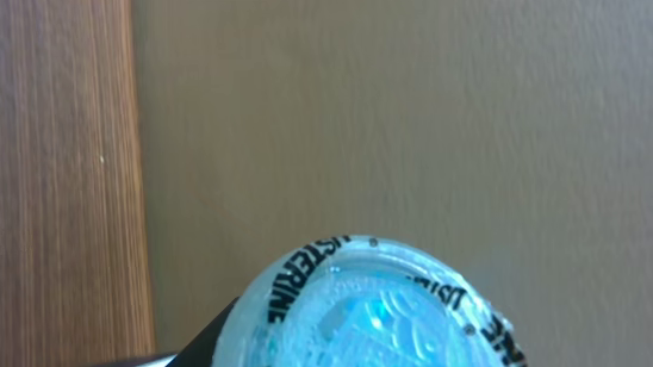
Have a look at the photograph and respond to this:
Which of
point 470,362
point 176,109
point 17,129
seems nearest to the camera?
point 470,362

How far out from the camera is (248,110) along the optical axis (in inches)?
10.38

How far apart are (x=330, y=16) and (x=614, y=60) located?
0.558ft

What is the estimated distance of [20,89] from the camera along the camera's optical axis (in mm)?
199

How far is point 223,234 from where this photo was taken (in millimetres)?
257

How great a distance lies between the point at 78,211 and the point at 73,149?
0.118 ft

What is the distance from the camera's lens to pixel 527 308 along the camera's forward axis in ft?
0.672

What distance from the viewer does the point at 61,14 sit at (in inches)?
9.10

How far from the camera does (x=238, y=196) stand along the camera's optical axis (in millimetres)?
258

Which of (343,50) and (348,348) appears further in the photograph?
(343,50)

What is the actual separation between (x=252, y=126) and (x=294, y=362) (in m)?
0.208

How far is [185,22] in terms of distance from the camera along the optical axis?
11.26 inches

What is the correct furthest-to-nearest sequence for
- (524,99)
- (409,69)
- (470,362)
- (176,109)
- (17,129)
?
1. (176,109)
2. (409,69)
3. (524,99)
4. (17,129)
5. (470,362)

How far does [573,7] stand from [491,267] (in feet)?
0.515

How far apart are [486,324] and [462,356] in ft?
0.040

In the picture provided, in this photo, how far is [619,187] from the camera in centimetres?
20.0

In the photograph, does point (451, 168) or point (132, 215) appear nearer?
point (451, 168)

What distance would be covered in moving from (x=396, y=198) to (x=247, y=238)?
99 mm

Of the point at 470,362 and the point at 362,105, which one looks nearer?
the point at 470,362

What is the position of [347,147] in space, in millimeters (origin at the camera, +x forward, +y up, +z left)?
(243, 23, -13)

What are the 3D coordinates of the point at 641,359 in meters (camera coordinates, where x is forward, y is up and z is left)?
(0.188, -0.087, -0.157)

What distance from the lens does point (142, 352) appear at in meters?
0.244

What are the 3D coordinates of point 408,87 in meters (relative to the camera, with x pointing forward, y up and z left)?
(0.237, 0.059, -0.051)
